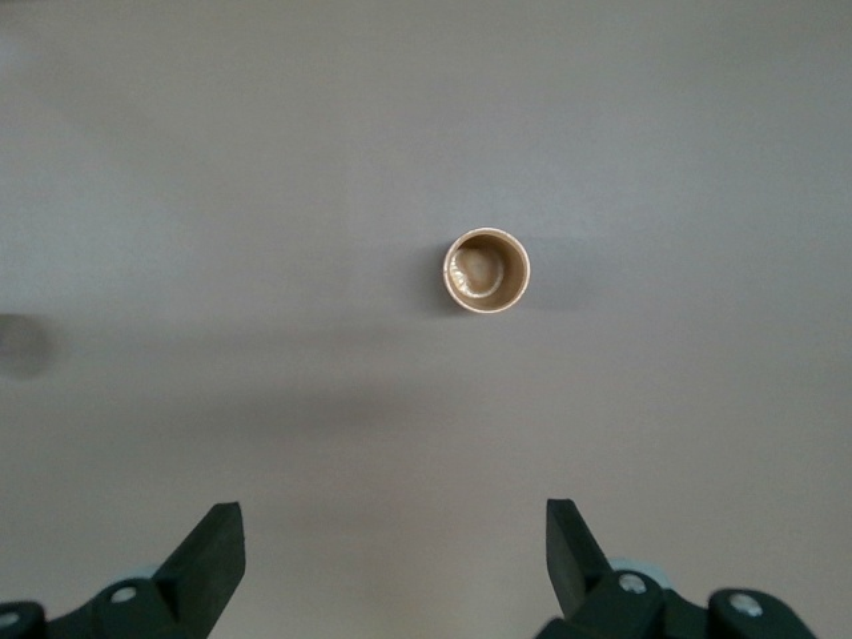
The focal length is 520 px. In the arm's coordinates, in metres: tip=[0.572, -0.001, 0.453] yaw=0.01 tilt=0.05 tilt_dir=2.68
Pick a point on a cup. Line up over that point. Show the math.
Cup: at (486, 262)
Going straight down, the gripper lands at: (432, 335)
Error right in the image ≈ 0.062 m
Error up in the image ≈ 0.085 m
Image right, in the arm's axes = (cos(yaw), sin(yaw)) = (cos(0.01), sin(0.01)) = (1.000, 0.010)
Image up, in the arm's axes = (-sin(yaw), cos(yaw)) = (-0.010, 1.000)
Move = error right × image right + error up × image up = 0.062 × (1.000, 0.010) + 0.085 × (-0.010, 1.000) = (0.061, 0.086) m
Target = tip + move = (0.572, -0.001) + (0.061, 0.086) = (0.633, 0.085) m
Distance to move = √(0.061² + 0.086²) = 0.105 m
Already lined up (within 0.02 m)? 0.105 ≥ 0.02, so no
